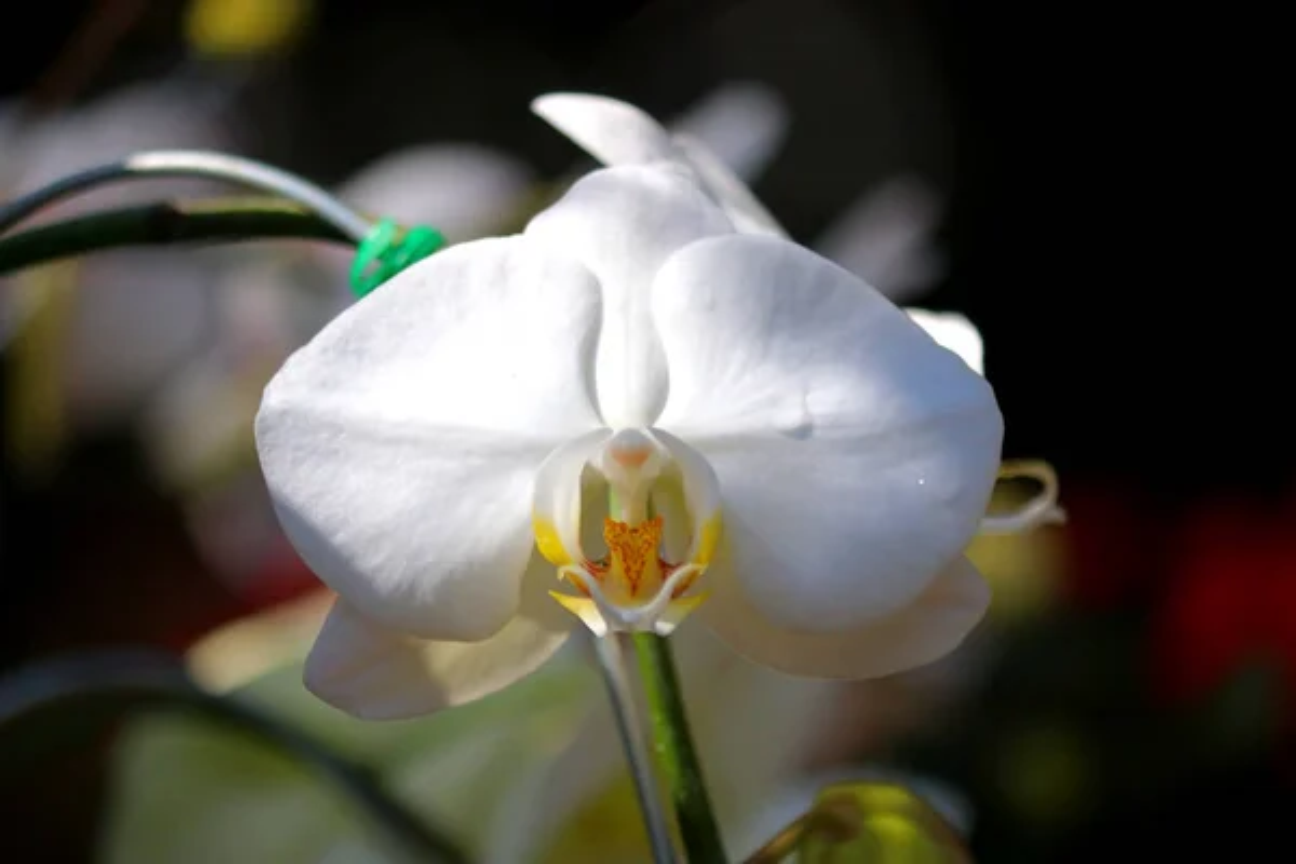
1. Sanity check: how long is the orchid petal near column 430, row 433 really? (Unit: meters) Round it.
0.05 m
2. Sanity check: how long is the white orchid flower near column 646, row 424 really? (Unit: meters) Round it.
0.10 m
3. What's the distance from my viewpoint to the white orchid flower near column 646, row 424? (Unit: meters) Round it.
0.36 m
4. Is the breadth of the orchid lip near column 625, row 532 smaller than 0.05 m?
yep
